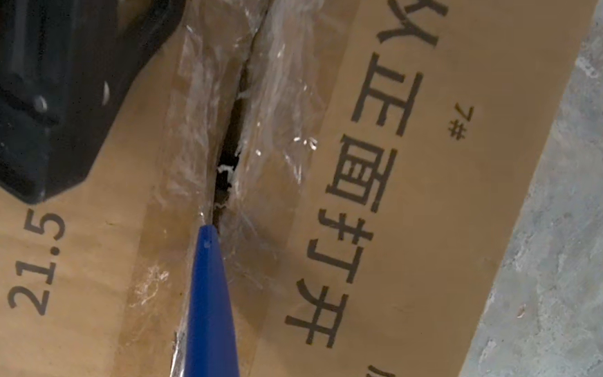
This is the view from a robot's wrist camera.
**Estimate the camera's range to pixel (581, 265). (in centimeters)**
45.2 cm.

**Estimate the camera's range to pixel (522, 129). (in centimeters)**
18.8 cm.

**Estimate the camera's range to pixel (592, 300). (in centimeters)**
45.9 cm.

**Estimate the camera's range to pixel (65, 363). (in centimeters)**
13.3 cm.

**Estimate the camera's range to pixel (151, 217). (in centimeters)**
14.5 cm.

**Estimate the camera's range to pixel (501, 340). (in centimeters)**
42.5 cm.

